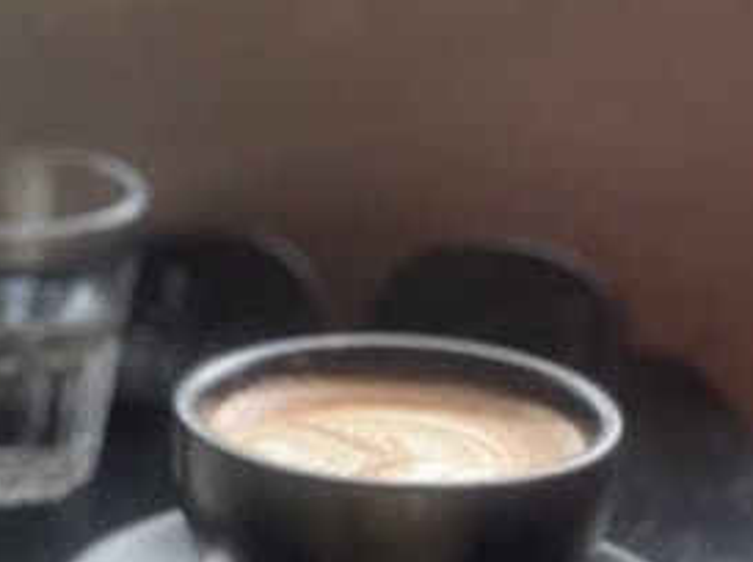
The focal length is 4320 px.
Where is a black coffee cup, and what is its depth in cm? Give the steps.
Pixel: (393, 522)
Opposite edges: (177, 477), (602, 527)
Span in pixels = sqrt((602 - 177)**2 + (527 - 477)**2) = 428 px
Actual span ~ 9.2 cm
Distance = focal length * actual span / span in pixels = 4320 * 9.2 / 428 = 92.9 cm
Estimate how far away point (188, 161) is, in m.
1.205
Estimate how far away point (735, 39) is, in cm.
119.7
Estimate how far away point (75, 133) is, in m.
1.203
